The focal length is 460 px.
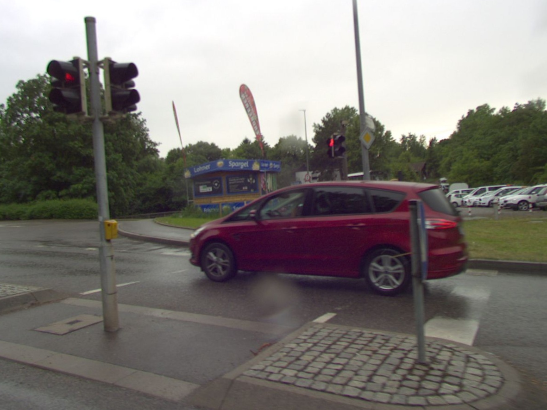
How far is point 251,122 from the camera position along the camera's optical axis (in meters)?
22.0

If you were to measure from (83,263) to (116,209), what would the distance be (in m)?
38.8

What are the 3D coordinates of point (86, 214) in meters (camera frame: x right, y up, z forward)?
(-14.87, -0.70, 36.19)

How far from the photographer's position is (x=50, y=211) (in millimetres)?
35423

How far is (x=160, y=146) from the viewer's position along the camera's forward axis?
66.9 metres

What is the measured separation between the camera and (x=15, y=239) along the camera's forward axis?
17.2m

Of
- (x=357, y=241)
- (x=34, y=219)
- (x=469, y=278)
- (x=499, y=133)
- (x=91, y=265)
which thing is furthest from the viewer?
(x=499, y=133)

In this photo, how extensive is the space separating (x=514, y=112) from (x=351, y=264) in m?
75.1

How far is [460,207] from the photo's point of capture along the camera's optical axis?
6157mm

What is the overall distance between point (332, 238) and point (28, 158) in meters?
39.4

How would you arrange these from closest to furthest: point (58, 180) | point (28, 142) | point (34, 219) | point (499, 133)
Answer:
point (34, 219) → point (58, 180) → point (28, 142) → point (499, 133)

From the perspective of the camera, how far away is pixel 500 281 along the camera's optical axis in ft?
19.5

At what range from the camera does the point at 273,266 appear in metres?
7.23

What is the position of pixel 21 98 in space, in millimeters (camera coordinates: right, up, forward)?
(-21598, 8846, 38631)

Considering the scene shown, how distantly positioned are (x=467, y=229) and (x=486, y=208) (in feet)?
1.22

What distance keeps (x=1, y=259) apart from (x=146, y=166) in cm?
5099

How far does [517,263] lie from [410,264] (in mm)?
1282

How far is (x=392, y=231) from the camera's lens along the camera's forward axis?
6.44 meters

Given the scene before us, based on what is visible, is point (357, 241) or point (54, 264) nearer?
point (357, 241)

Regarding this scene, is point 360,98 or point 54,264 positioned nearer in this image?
point 54,264

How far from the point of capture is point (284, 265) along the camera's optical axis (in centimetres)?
719

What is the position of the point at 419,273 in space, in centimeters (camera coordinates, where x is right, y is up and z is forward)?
(195, -89, 628)

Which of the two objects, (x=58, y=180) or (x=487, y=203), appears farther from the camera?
(x=58, y=180)
